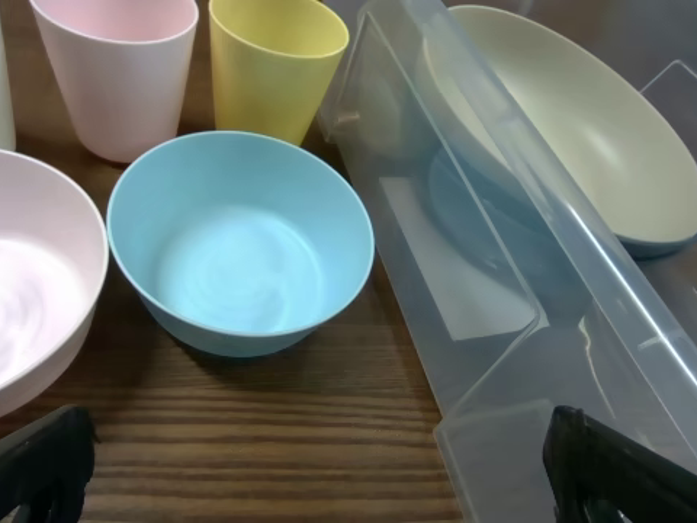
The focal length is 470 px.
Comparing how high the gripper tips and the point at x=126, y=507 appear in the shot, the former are higher.
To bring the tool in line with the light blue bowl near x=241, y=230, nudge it left.
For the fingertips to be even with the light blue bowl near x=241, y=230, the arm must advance 176 mm.
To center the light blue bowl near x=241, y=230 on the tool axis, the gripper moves 45 mm to the left and 29 mm down.
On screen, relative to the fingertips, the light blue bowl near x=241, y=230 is higher.
